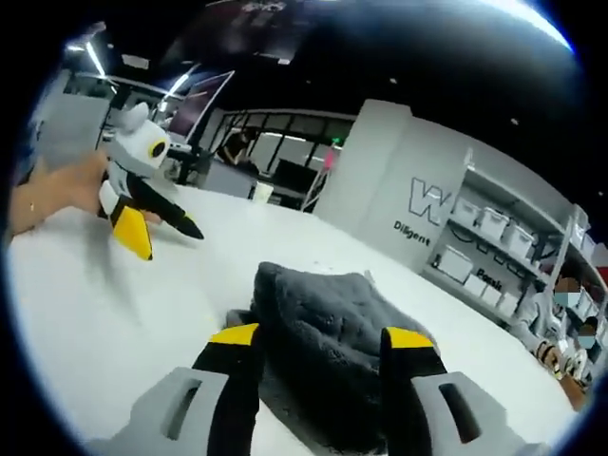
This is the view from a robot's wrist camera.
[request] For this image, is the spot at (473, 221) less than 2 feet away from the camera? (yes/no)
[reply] no
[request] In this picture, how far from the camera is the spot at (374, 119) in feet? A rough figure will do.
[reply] 8
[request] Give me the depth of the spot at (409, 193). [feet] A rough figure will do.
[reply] 8
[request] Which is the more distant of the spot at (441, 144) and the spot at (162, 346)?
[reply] spot at (441, 144)
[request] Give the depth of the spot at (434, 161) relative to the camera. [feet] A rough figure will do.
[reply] 7
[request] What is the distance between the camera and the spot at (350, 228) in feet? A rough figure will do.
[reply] 9
